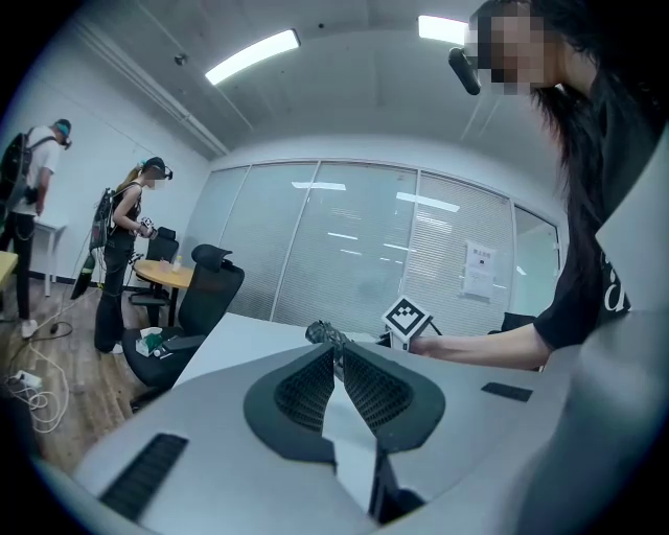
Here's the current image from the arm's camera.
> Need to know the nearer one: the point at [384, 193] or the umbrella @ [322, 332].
The umbrella @ [322, 332] sits closer.
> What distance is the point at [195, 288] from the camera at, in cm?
I'd say 85.3cm.
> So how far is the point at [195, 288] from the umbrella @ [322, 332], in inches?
I'd say 40.9in.
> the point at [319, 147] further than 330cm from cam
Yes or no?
No
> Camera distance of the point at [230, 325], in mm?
The point at [230, 325] sits about 632mm away.
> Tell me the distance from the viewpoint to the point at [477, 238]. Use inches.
Looks like 44.8in.
